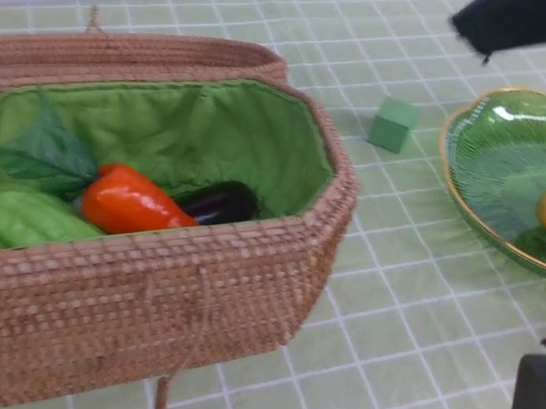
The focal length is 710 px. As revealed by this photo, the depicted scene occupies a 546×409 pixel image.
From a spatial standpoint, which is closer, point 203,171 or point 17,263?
point 17,263

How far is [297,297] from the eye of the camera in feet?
1.44

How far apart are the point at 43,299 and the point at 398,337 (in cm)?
26.9

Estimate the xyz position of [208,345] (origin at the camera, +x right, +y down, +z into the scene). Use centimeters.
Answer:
(-4.1, 9.1, 45.5)

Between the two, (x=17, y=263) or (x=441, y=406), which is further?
(x=441, y=406)

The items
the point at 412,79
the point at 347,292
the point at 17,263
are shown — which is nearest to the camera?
the point at 17,263

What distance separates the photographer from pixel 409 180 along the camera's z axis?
0.65 m

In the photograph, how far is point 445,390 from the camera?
1.642ft

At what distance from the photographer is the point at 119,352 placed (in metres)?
0.42

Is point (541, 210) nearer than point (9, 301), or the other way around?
point (9, 301)

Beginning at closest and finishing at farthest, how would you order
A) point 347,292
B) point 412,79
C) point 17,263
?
point 17,263 → point 347,292 → point 412,79

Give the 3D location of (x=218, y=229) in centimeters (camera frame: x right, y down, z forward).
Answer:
(-3.0, 1.4, 39.9)

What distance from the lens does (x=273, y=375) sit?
487mm

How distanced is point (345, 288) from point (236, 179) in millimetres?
122

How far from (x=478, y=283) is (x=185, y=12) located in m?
0.43

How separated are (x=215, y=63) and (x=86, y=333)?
0.29 meters

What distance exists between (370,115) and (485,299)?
0.734 feet

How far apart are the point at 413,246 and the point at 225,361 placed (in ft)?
0.66

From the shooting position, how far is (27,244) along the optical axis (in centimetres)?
41.7

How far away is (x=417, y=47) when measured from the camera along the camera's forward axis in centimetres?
79.9

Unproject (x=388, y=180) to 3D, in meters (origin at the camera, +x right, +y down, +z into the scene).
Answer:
(0.105, -0.022, 0.645)

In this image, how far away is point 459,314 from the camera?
0.55 m

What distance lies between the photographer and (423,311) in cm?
54.7
